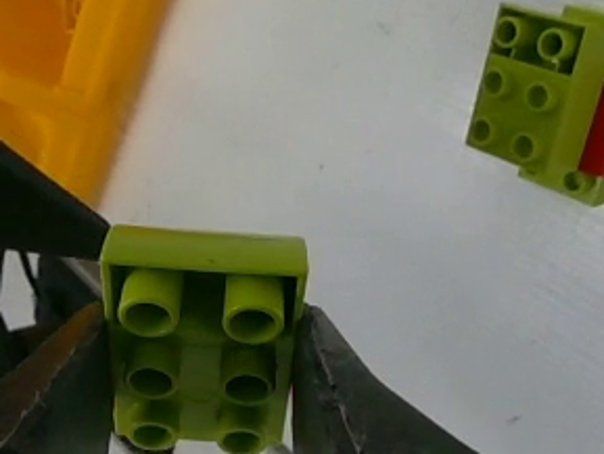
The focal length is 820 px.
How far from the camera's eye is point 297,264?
12.7 cm

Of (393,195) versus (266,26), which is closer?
(393,195)

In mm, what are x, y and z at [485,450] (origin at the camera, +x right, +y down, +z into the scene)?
(80, 98, 367)

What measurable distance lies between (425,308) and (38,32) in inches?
12.76

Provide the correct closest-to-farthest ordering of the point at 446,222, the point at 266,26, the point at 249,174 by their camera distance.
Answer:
the point at 446,222 → the point at 266,26 → the point at 249,174

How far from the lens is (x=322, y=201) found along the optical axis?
0.416m

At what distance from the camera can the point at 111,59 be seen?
494 millimetres

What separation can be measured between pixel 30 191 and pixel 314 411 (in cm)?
13.5

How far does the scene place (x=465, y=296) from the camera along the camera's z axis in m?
0.362

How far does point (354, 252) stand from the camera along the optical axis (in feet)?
1.333

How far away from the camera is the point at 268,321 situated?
0.431 feet

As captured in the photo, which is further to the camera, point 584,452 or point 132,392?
point 584,452

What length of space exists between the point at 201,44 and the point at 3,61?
13.5 cm

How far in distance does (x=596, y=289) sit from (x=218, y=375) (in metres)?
0.217

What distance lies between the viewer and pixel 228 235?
0.130 m

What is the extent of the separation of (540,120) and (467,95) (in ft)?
0.293

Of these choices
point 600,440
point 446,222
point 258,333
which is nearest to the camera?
point 258,333

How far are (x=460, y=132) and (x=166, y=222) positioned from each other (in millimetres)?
237

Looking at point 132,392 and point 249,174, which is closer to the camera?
point 132,392

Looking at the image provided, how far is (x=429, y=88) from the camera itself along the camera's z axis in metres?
0.357

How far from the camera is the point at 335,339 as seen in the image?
123 millimetres

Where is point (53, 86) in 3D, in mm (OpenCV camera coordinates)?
(-156, -88, 502)

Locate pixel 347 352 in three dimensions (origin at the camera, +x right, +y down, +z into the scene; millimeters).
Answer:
(6, 18, 117)
